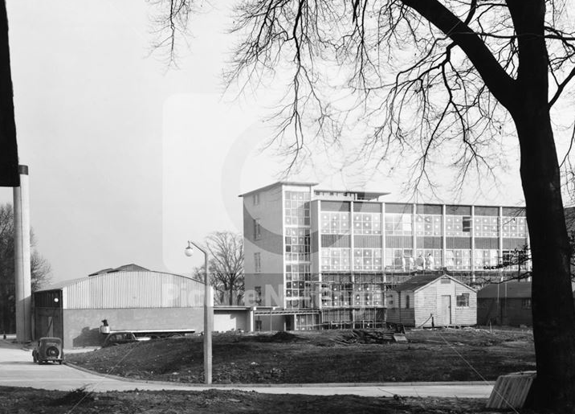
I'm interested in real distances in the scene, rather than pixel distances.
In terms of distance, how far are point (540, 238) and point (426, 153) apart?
3979mm

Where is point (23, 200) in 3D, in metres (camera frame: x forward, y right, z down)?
(55.88, -19.87, -0.49)

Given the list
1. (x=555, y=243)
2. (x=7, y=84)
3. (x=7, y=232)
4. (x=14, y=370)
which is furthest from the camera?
(x=7, y=232)

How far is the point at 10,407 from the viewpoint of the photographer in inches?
466

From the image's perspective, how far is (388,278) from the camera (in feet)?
248

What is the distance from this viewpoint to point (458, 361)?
26.4 m

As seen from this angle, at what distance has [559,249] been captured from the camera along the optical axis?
38.5 feet

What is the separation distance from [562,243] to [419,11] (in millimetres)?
4417

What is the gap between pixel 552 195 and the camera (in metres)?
11.7

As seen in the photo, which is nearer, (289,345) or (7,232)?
(289,345)

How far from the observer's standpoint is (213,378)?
995 inches

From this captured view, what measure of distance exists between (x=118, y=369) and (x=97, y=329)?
22.5 meters

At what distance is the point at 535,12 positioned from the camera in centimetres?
1195

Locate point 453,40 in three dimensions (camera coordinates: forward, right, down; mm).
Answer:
(12613, 2850, -2855)

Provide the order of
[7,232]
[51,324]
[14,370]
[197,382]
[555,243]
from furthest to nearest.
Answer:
[7,232] > [51,324] > [14,370] > [197,382] > [555,243]

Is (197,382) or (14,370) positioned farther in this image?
(14,370)

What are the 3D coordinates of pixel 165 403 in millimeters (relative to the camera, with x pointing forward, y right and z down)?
(11447, -1878, 3018)

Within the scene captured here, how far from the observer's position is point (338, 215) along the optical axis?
2936 inches

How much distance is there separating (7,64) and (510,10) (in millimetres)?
9887

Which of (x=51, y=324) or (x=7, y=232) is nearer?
(x=51, y=324)

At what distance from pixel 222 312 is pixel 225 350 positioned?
90.7 feet

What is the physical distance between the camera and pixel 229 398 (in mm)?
12831

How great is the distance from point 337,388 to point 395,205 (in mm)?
54629
